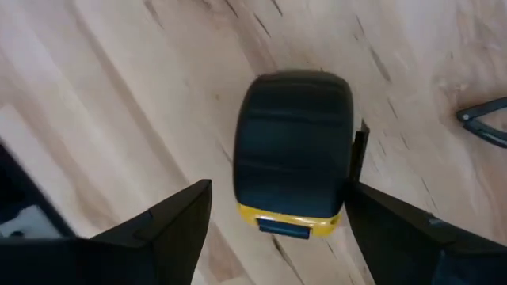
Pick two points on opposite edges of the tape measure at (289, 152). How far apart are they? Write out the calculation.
Real span ≈ 4.6 cm
Edge pixels: (234, 145), (349, 160)
Span in pixels = √((349 - 234)² + (160 - 145)²) = 116 px
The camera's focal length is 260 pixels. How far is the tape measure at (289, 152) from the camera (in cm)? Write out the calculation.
Depth = focal length · real span / span in pixels = 260 · 4.6 / 116 = 10.3 cm
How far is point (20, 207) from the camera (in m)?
0.245
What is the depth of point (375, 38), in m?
0.147
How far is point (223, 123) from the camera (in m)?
0.181
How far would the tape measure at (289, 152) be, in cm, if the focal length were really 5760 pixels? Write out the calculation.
Depth = focal length · real span / span in pixels = 5760 · 4.6 / 116 = 228.4 cm
